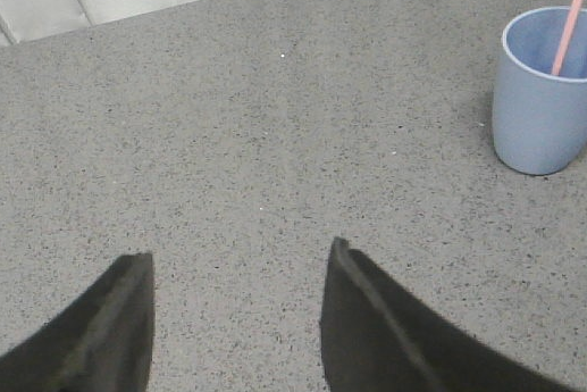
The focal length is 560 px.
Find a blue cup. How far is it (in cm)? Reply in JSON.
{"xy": [544, 114], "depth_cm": 36.2}
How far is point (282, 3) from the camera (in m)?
0.63
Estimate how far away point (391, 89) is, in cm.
50.8
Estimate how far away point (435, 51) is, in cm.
53.3
